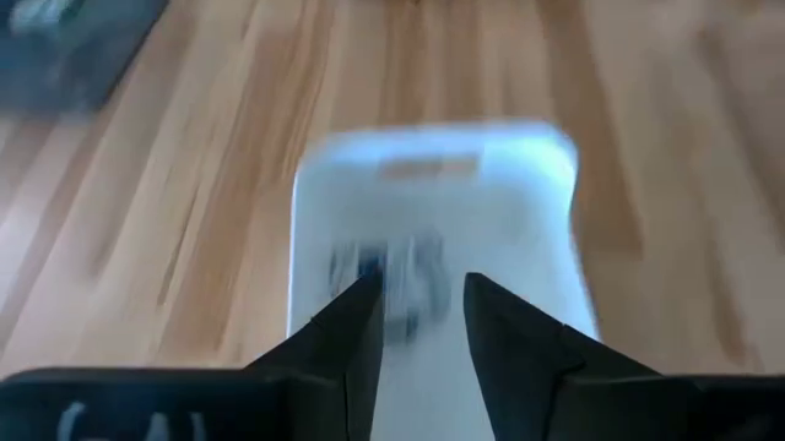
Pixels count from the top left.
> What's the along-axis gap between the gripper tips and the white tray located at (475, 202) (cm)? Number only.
15.0
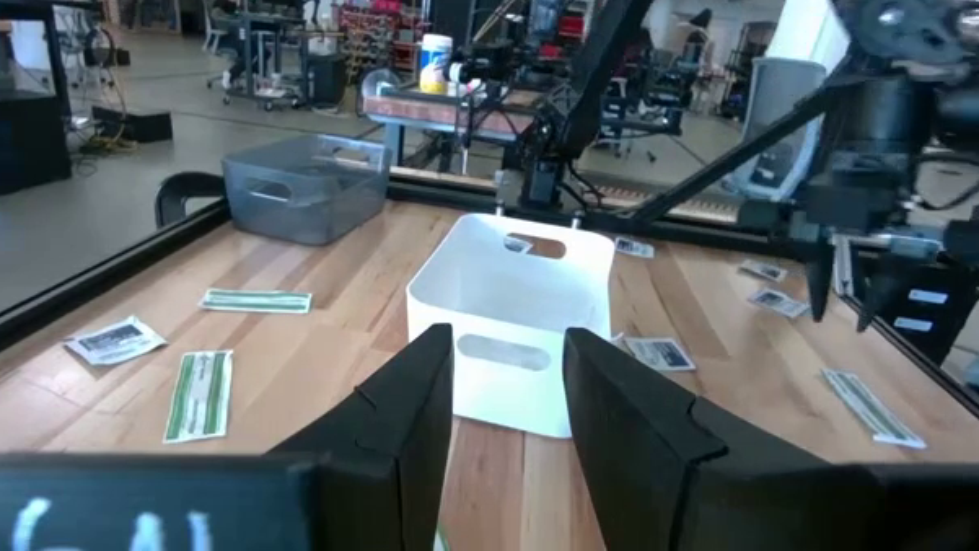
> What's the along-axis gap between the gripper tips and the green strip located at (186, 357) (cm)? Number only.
23.8
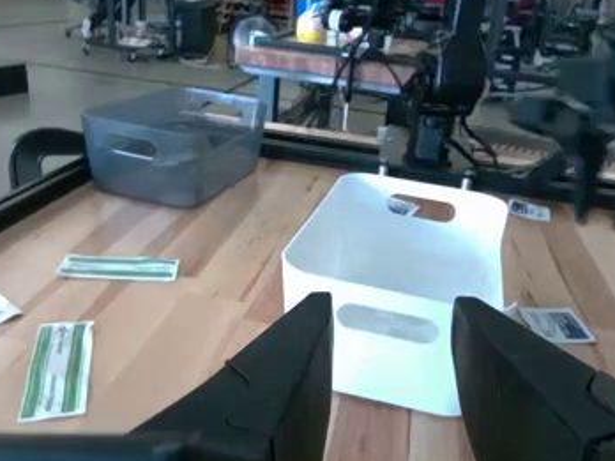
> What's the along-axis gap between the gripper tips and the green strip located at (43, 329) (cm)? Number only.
23.8
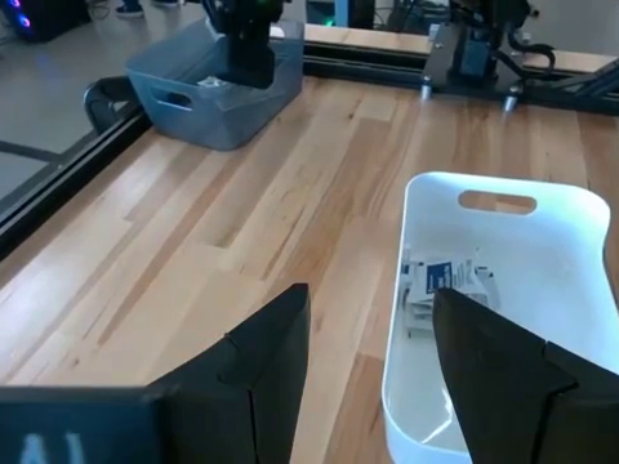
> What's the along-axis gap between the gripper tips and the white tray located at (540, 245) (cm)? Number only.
20.8
